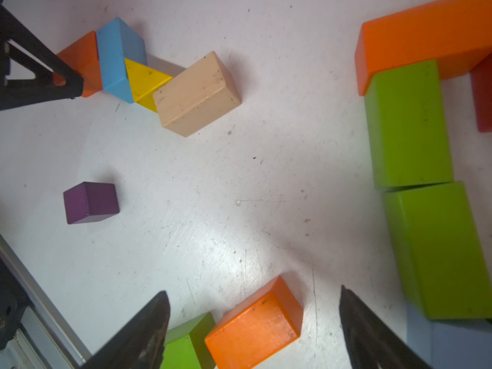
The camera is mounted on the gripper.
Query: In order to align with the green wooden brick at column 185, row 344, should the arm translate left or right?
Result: Easy: left.
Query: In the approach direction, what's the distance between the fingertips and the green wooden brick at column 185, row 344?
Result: 2.0 cm.
